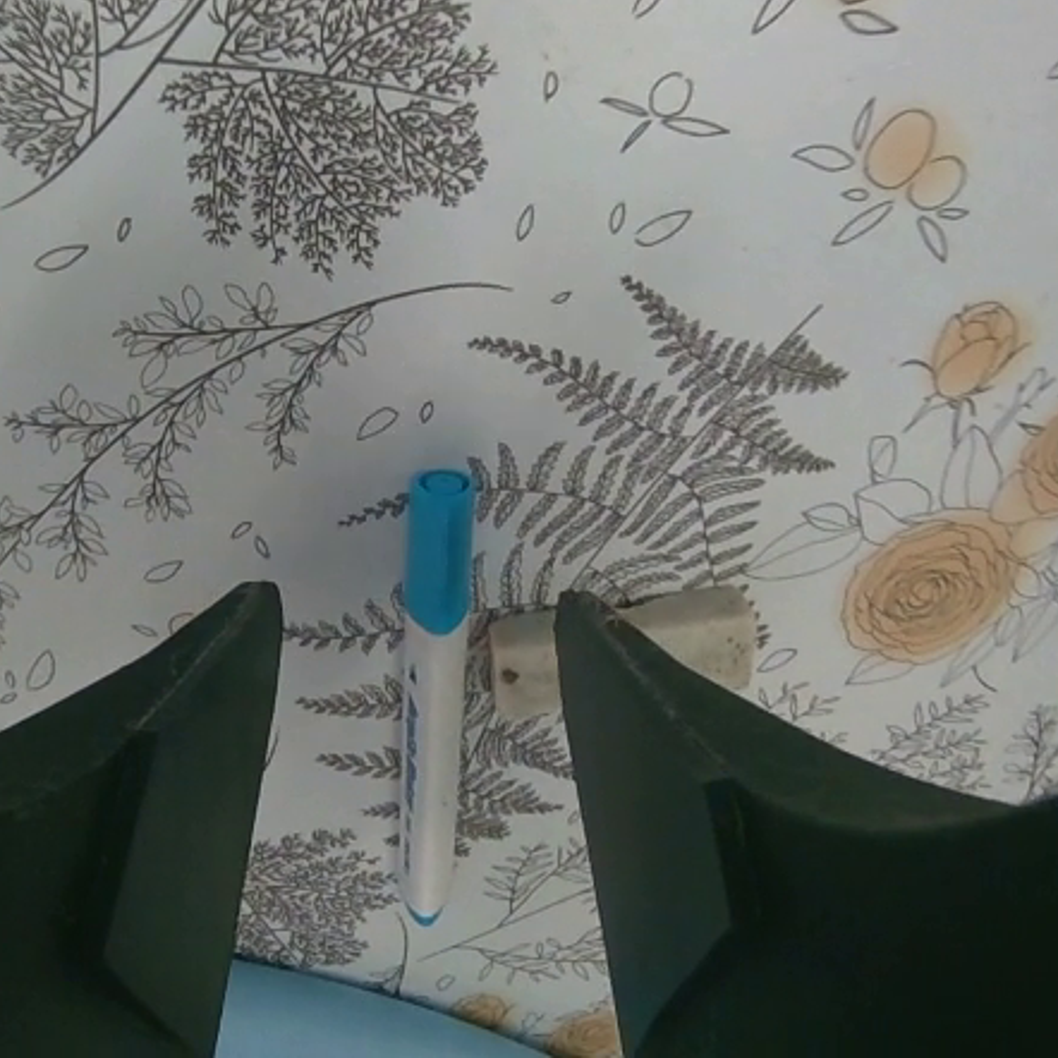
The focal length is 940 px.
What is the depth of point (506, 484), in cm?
18.0
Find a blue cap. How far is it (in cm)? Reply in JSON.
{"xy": [439, 530], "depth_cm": 17.3}
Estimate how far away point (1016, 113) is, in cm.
15.4
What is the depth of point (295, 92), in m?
0.141
